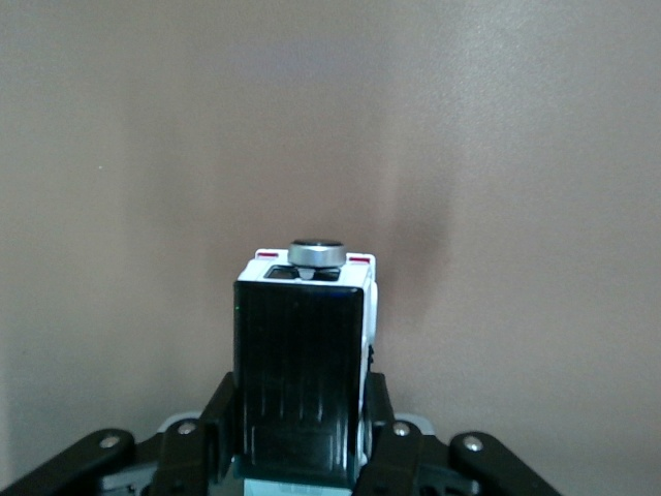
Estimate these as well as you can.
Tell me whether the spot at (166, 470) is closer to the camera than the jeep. Yes
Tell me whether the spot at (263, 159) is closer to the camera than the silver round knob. No
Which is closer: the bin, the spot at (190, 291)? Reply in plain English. I don't see the bin anywhere in the frame.
